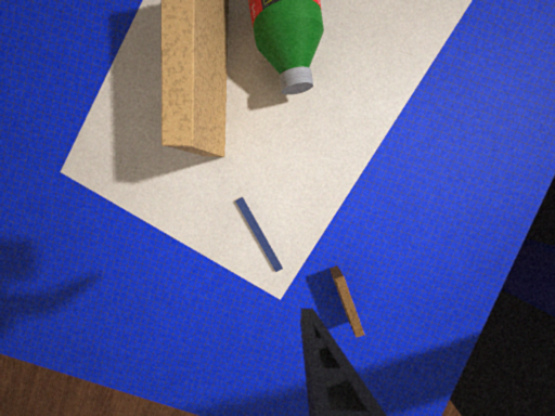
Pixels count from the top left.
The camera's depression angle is 83°.
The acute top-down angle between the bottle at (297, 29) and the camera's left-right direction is 80°.
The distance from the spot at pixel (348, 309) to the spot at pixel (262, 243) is 11.2 centimeters.
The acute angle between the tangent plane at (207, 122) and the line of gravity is 0°.
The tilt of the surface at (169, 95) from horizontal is 0°.
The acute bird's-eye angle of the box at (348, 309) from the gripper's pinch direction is 69°.
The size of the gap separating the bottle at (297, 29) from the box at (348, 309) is 18.5 centimeters.
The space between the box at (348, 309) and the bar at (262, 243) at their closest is 5.2 centimeters.
